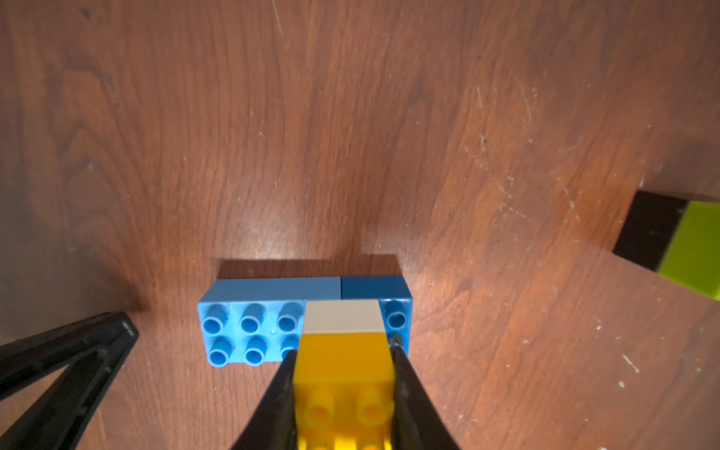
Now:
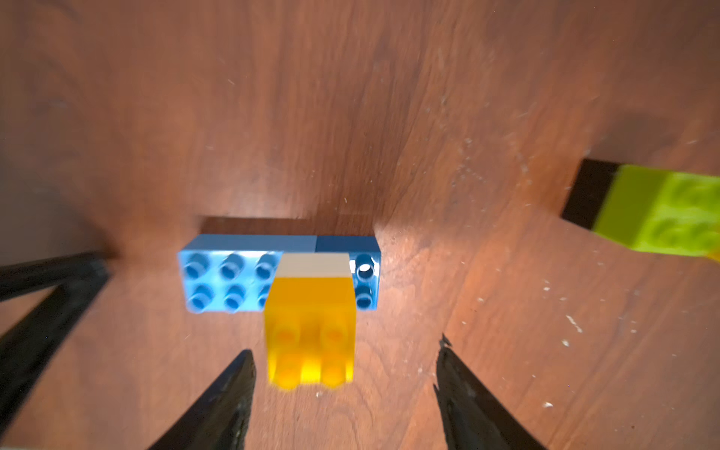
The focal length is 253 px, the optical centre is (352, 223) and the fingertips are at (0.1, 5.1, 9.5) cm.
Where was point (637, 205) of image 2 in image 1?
[712, 249]
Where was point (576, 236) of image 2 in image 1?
[631, 272]
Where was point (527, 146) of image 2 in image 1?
[575, 180]
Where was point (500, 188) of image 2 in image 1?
[546, 225]
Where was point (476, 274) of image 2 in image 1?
[520, 315]
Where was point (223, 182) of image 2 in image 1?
[253, 232]
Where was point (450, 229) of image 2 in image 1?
[492, 270]
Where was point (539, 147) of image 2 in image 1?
[588, 181]
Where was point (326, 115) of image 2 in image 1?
[359, 161]
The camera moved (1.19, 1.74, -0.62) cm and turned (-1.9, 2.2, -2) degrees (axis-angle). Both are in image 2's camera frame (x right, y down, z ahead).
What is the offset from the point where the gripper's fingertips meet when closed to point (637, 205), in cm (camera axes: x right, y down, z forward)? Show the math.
Same point in image 1: (712, 249)
Lens distortion: small
With the camera's turn undone = (712, 249) rotated by (1.9, -2.2, 2) degrees = (682, 251)
Shift in y = 251 - 205 = 46 px
Pixels from centre = 251 - 223 = 28 px
Depth = (focal length * move down - pixels from centre * move ahead) / shift = (253 * 1.74 - 28 * (-0.62)) / 46 = (440.22 - (-17.36)) / 46 = 457.58 / 46 = 9.9 cm
Right of the camera = (x - centre x) * depth / focal length = (637 - 352) * 9.9 / 253 = 11.2 cm
Down from the camera = (y - centre y) * depth / focal length = (205 - 223) * 9.9 / 253 = -0.7 cm
From the fingertips = (right, down, depth) - fingertips = (11.2, -0.7, 9.9) - (0.1, 5.1, 9.5) = (11.1, -5.8, 0.4) cm
Between the fingers? no
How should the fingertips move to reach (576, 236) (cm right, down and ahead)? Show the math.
Same point in image 1: (631, 272)
Lens distortion: small, but non-square pixels can throw off triangulation
Depth by eye ≈ 14.8 cm
Right of the camera = (x - centre x) * depth / focal length = (576 - 352) * 14.8 / 253 = 13.1 cm
Down from the camera = (y - centre y) * depth / focal length = (236 - 223) * 14.8 / 253 = 0.8 cm
From the fingertips = (right, down, depth) - fingertips = (13.1, 0.8, 14.8) - (0.1, 5.1, 9.5) = (13.0, -4.3, 5.3) cm
Between the fingers? no
